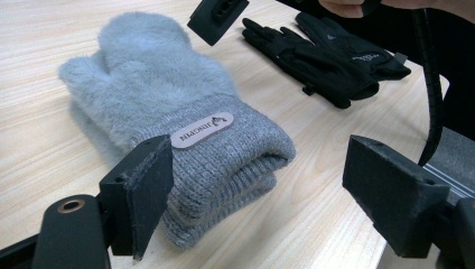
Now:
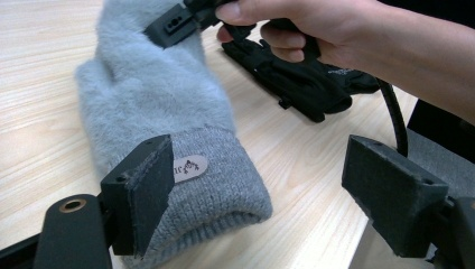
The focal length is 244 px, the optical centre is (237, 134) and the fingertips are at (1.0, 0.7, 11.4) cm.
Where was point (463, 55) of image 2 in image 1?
out of view
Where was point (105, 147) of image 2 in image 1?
[124, 124]
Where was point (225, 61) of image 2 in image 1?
[246, 49]
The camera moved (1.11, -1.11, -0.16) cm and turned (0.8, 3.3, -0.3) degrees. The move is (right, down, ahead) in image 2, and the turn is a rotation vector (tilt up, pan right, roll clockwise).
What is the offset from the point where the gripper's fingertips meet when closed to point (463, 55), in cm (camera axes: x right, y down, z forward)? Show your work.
In image 1: out of view, so can't triangulate
Estimated depth ~ 18.3 cm
Right of the camera ~ 17.1 cm
Down from the camera ~ -6.0 cm
From the fingertips = (right, down, depth) - fingertips = (17.1, -6.0, 18.3) - (1.0, 0.7, 11.4) = (16.1, -6.7, 6.9) cm
Is that point where the fingertips would close? no
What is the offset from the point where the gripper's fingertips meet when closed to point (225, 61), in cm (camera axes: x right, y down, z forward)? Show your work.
In image 1: (246, 49)
Lens distortion: small
With the camera's turn undone = (246, 49) rotated by (-0.8, -3.3, 0.3) degrees = (232, 53)
Parallax in y = 53 - 61 = -8 px, too small to triangulate
Estimated depth ~ 35.3 cm
Right of the camera = (x - centre x) * depth / focal length = (225 - 237) * 35.3 / 244 = -1.7 cm
Down from the camera = (y - centre y) * depth / focal length = (61 - 134) * 35.3 / 244 = -10.6 cm
From the fingertips = (right, down, depth) - fingertips = (-1.7, -10.6, 35.3) - (1.0, 0.7, 11.4) = (-2.7, -11.3, 23.9) cm
Is that point where the fingertips would close? no
